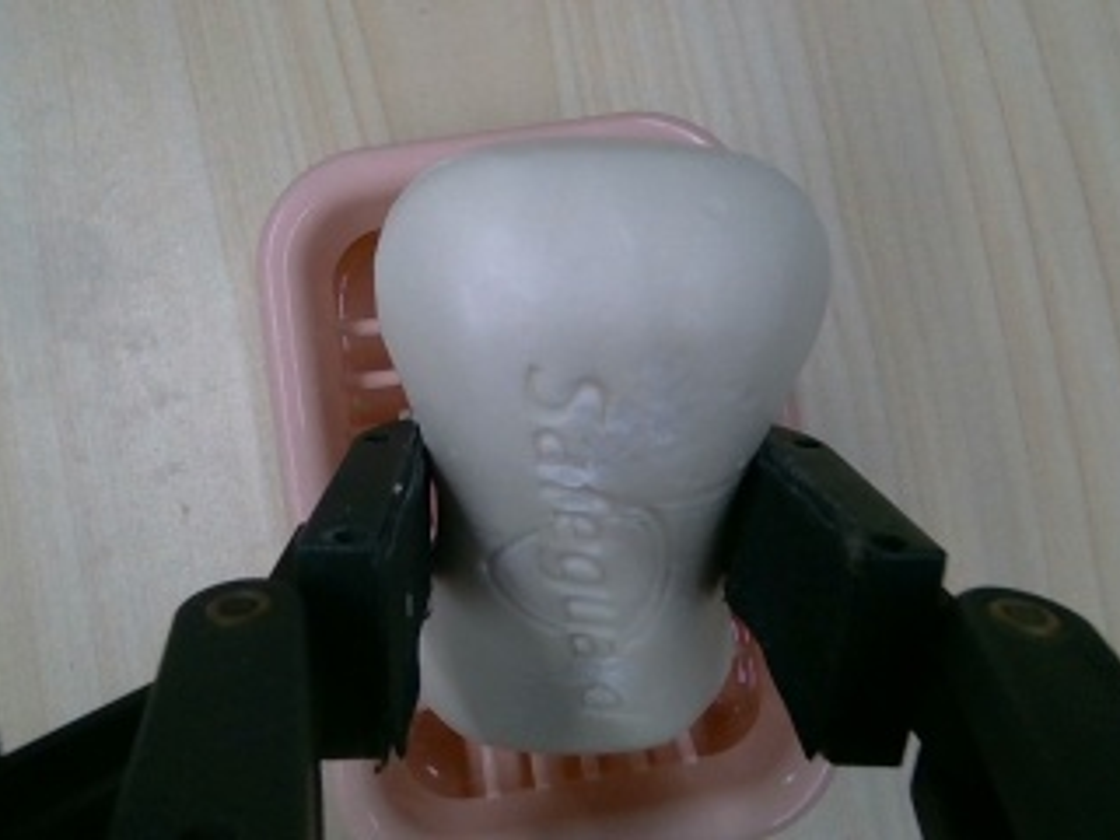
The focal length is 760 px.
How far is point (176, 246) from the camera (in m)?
0.155
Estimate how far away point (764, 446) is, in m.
0.089
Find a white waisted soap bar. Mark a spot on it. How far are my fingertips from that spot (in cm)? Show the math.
Where the fingertips would meet: at (565, 478), depth: about 11.2 cm
White waisted soap bar: at (603, 267), depth: about 7.3 cm
Forward = object depth - fingertip depth = 7.3 - 11.2 = -3.9 cm
Right of the fingertips: about 0.0 cm
Down from the fingertips: about -2.3 cm
Straight-line distance = sqrt(forward^2 + right^2 + down^2) = sqrt((-3.9)^2 + 0.0^2 + (-2.3)^2) = 4.5 cm
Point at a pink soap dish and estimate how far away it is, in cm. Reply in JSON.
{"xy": [726, 782], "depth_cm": 12.5}
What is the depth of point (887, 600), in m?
0.069
